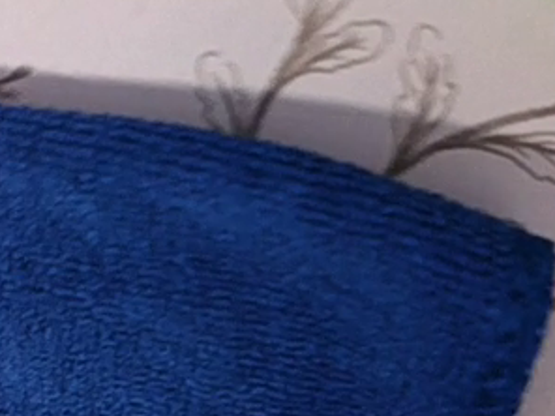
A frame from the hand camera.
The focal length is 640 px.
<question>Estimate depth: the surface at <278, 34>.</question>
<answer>0.071 m</answer>
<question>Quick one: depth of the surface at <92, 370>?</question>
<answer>0.083 m</answer>
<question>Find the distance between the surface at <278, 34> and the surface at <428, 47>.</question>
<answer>0.017 m</answer>
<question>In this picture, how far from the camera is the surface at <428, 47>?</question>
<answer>0.069 m</answer>
